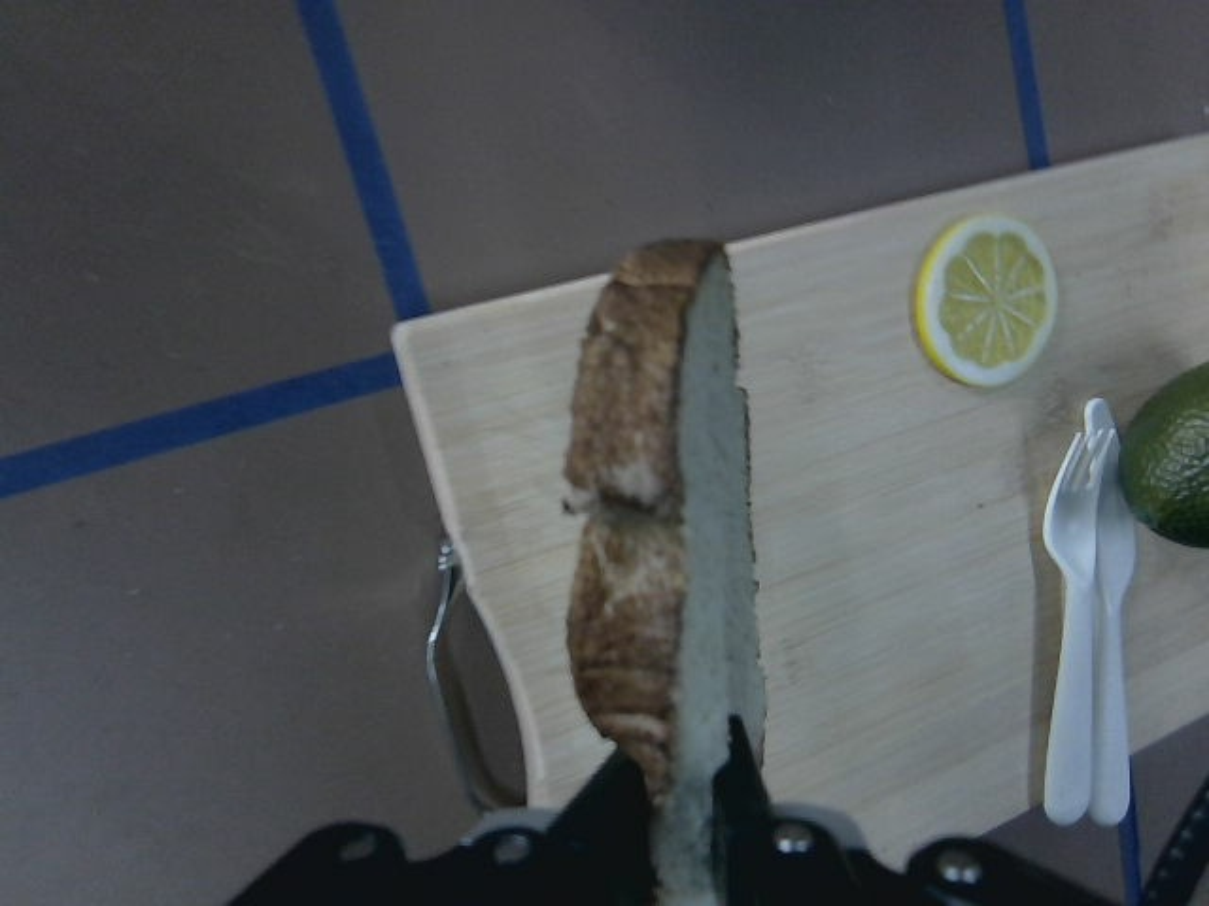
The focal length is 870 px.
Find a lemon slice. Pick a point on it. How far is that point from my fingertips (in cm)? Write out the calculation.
Where the fingertips would meet: pixel (674, 775), depth: about 16.0 cm
Lemon slice: pixel (985, 287), depth: about 30.2 cm
Ahead = object depth - fingertip depth = 30.2 - 16.0 = 14.2 cm
Right of the fingertips: about 11.7 cm
Down from the fingertips: about -11.5 cm
Total distance = sqrt(ahead^2 + right^2 + down^2) = sqrt(14.2^2 + 11.7^2 + (-11.5)^2) = 21.7 cm
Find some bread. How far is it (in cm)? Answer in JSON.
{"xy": [662, 621], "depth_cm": 12.1}
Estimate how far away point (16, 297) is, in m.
0.214
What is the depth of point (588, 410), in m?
0.123
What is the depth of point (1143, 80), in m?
0.330
